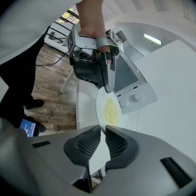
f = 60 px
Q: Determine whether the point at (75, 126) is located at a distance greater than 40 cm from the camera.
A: Yes
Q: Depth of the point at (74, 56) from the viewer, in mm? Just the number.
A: 126
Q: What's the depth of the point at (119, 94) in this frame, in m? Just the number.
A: 0.334
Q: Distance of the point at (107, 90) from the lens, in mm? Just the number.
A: 155
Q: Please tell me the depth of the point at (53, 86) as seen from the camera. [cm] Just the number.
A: 83.1
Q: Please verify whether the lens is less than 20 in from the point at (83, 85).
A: Yes
